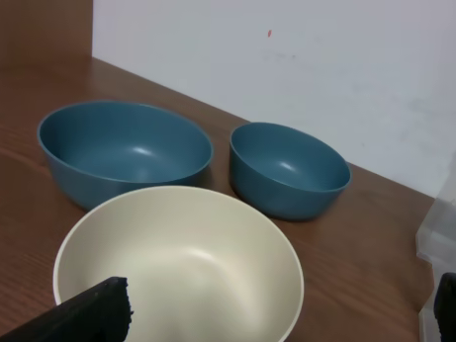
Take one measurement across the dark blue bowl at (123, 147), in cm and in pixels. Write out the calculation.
True size ≈ 16.4 cm
Opposite edges: (48, 164), (199, 129)
Size in pixels = √((199 − 48)² + (164 − 129)²) = 155 px
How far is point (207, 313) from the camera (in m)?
0.263
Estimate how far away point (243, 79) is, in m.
0.615
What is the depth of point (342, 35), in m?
0.536
